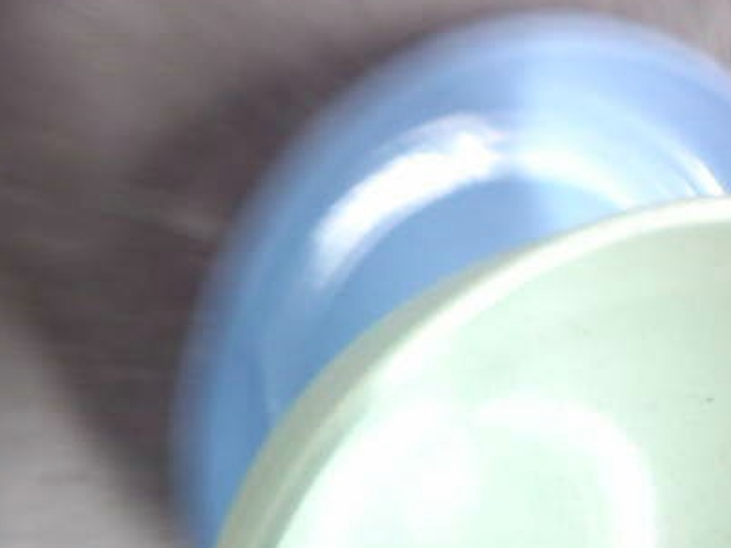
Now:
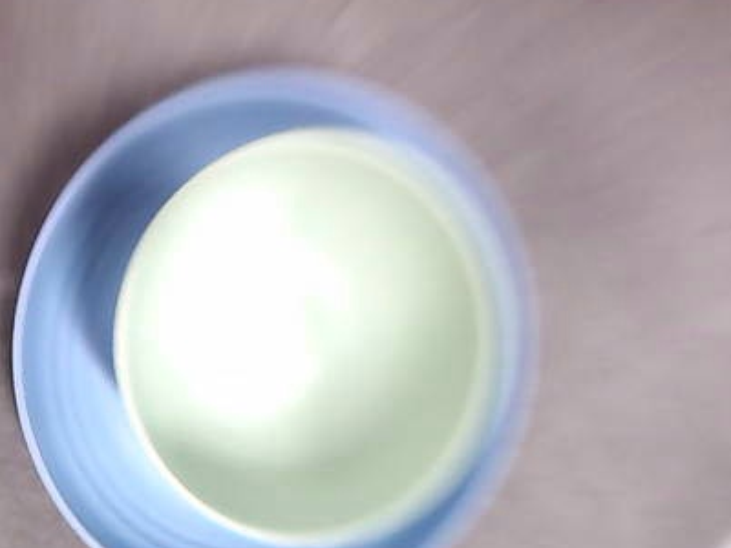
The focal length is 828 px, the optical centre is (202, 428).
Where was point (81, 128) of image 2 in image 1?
[368, 33]
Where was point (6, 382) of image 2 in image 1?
[168, 366]
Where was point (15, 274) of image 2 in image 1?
[224, 213]
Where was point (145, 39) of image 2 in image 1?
out of view
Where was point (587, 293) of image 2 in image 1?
out of view
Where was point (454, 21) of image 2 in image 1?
out of view
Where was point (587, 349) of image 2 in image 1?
out of view
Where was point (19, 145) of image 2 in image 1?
[280, 29]
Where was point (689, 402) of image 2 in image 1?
out of view
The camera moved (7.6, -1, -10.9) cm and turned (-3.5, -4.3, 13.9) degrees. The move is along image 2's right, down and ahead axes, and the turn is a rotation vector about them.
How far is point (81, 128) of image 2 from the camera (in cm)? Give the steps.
Match in image 1: (368, 33)
Lens distortion: small
Without the rotation = (368, 33) rotated by (3.5, 4.3, -13.9) degrees = (328, -75)
Disparity in x = 328 - 81 = 247 px
Pixels from centre = 328 - 202 = 126 px
Depth = (focal length * move right - pixels from centre * move ahead) / disparity = (828 * 7.6 - 126 * (-10.9)) / 247 = (6292.8 - (-1373.4)) / 247 = 7666.2 / 247 = 31.0 cm
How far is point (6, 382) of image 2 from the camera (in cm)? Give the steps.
Match in image 1: (168, 366)
Lens distortion: small
Without the rotation = (168, 366) rotated by (3.5, 4.3, -13.9) degrees = (209, 318)
Disparity in x = 209 - 6 = 203 px
Pixels from centre = 209 - 202 = 7 px
Depth = (focal length * move right - pixels from centre * move ahead) / disparity = (828 * 7.6 - 7 * (-10.9)) / 203 = (6292.8 - (-76.3)) / 203 = 6369.1 / 203 = 31.4 cm
